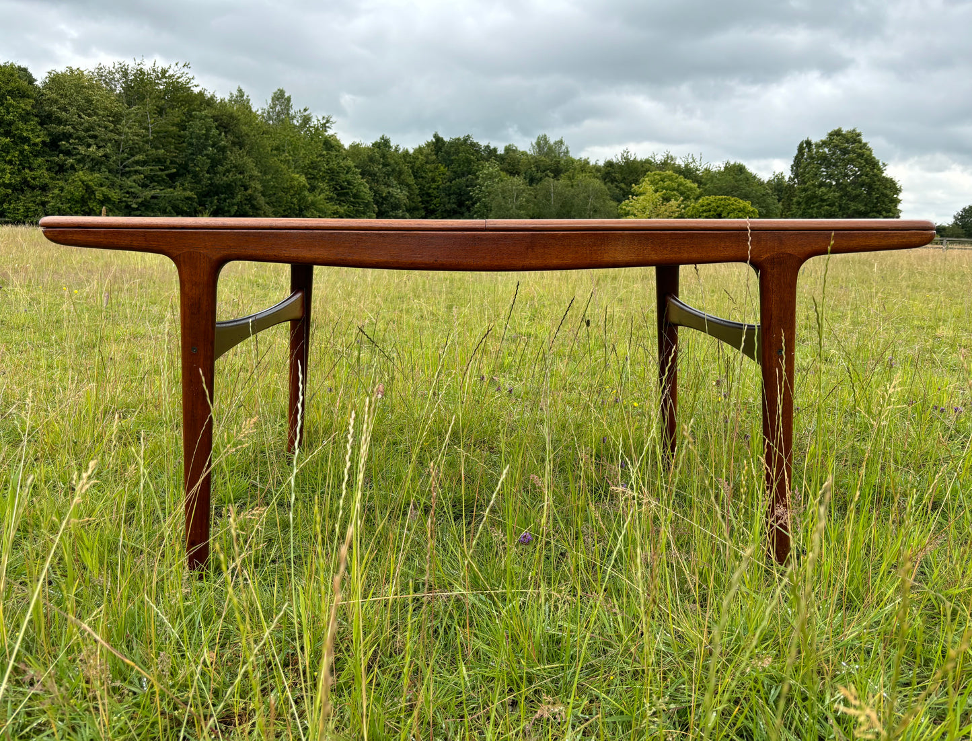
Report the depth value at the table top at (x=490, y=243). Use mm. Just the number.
1395
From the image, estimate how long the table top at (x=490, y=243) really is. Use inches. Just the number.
68.5
